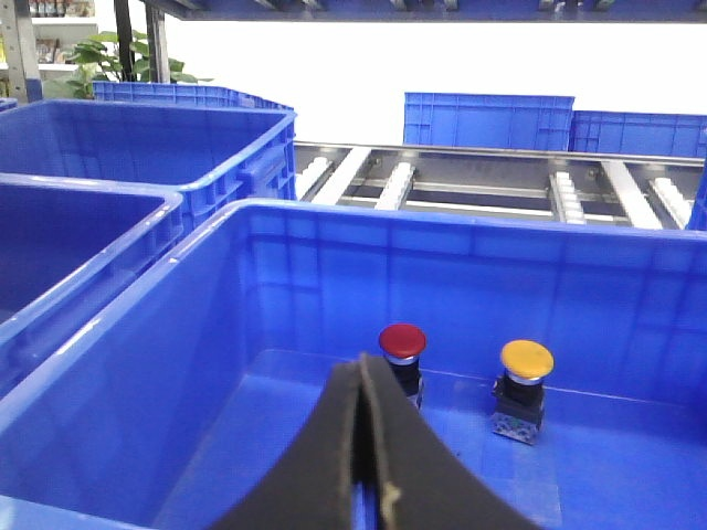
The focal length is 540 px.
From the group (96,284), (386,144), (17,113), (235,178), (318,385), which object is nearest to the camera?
(96,284)

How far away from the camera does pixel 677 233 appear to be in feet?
1.302

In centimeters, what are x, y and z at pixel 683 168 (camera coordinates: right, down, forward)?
(55.1, -14.5, 92.6)

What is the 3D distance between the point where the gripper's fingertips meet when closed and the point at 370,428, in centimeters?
3.0

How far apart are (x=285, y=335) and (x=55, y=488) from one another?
258 mm

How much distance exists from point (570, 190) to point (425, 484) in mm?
934

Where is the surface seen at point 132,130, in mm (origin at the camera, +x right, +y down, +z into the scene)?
(-337, -183, 813)

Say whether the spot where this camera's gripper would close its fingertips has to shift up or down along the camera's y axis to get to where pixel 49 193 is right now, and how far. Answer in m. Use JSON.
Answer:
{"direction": "up", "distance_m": 0.087}

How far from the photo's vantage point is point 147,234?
0.425 metres

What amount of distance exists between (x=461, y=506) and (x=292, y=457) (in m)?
0.026

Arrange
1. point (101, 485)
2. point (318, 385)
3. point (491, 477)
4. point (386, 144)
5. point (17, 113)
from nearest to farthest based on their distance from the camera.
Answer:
1. point (101, 485)
2. point (491, 477)
3. point (318, 385)
4. point (17, 113)
5. point (386, 144)

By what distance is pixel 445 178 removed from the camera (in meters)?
1.068

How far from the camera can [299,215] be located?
45.6 cm

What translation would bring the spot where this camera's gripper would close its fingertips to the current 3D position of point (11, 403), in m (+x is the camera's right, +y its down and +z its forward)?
(-0.164, 0.039, 0.140)

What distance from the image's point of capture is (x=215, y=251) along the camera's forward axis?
427 mm

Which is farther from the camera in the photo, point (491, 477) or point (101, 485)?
point (491, 477)

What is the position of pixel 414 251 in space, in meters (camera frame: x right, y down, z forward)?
(0.047, -0.002, 0.445)

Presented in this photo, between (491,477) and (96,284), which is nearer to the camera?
(96,284)

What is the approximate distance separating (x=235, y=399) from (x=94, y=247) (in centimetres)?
20.1

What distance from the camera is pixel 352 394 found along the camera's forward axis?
0.096 metres

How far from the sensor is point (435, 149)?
1.056m

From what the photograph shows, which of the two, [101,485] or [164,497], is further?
[164,497]

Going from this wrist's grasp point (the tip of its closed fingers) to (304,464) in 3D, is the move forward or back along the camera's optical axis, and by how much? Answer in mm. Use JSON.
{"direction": "back", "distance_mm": 41}

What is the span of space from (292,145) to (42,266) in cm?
32.9

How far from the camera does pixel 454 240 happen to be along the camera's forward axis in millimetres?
432

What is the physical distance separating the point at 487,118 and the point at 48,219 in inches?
37.46

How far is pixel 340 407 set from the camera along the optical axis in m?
0.092
